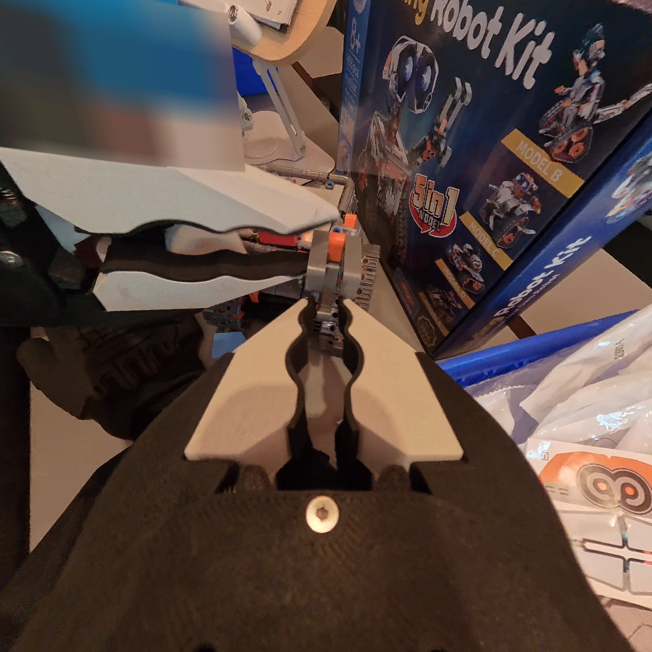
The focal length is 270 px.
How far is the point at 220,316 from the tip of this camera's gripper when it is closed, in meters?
0.145

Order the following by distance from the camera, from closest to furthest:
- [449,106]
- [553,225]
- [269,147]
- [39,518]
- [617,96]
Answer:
[617,96] → [553,225] → [449,106] → [39,518] → [269,147]

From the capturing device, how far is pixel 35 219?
9.5 centimetres

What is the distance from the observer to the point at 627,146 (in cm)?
9.9

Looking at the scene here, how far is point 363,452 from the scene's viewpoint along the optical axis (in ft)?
0.238

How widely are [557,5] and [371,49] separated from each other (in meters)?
0.185

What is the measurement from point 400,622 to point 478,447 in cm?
3.9

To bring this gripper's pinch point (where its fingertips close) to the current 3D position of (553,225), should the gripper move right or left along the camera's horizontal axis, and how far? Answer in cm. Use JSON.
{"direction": "right", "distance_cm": 10.8}

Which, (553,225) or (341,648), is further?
(553,225)

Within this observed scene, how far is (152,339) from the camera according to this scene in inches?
10.31

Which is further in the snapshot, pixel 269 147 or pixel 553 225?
pixel 269 147

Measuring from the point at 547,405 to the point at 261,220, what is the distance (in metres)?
0.186

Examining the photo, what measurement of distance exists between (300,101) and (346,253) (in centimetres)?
57.0

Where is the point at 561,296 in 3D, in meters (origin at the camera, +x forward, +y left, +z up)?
(0.304, -0.262, 0.032)

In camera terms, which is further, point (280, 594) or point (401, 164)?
point (401, 164)

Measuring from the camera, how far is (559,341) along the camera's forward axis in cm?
17.3

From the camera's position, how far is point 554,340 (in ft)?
0.558

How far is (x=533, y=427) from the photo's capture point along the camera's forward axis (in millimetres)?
163

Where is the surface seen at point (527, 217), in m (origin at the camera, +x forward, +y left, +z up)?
(0.141, -0.104, 0.056)

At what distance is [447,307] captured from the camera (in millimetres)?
221

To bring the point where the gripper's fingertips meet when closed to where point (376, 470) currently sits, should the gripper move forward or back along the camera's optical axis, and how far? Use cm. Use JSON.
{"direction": "back", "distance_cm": 7.9}

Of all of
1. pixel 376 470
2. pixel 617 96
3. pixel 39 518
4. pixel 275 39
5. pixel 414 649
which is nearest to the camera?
pixel 414 649

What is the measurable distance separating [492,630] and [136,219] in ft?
0.422

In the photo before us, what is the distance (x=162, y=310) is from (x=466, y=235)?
0.613 feet

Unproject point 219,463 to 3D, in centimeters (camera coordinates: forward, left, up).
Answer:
(6.2, 2.4, -3.1)

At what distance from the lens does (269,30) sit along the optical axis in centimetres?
24.7

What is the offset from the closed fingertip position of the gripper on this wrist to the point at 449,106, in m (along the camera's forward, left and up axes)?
(0.019, -0.077, 0.122)
